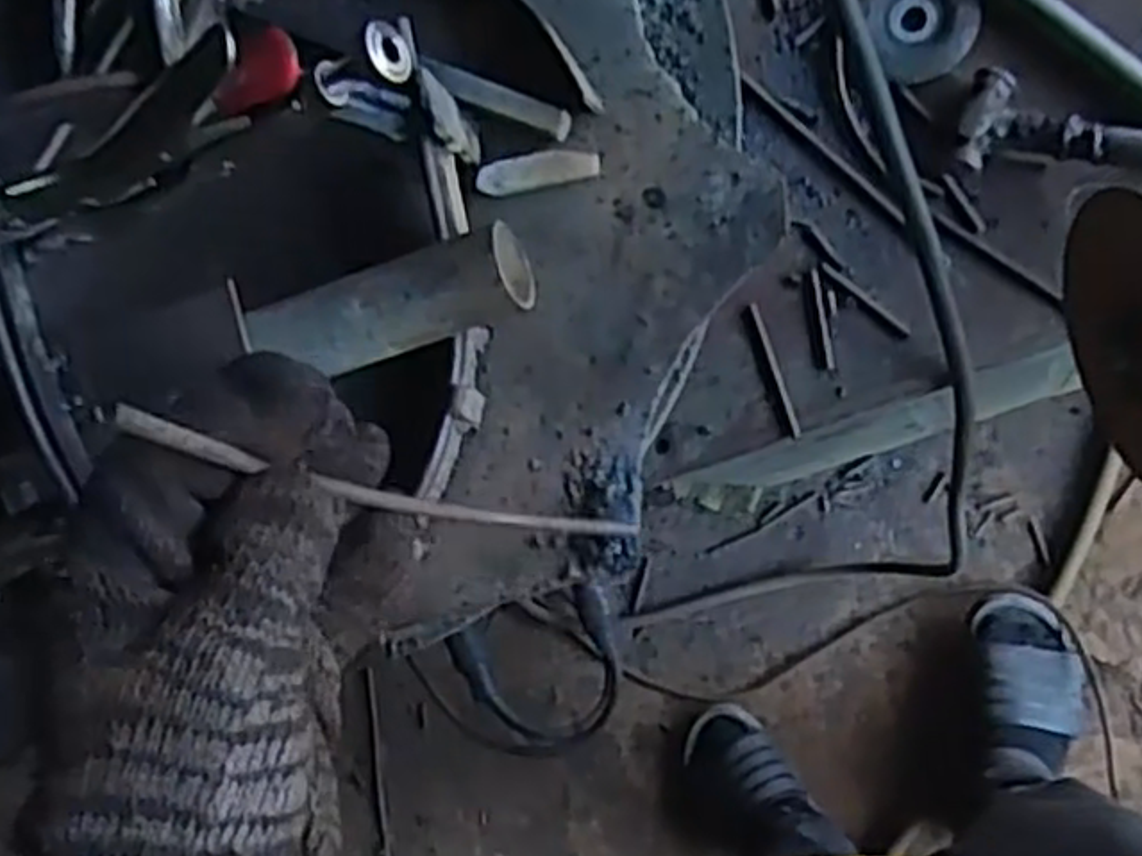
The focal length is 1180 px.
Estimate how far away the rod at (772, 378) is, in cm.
74.5
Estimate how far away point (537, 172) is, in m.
0.44
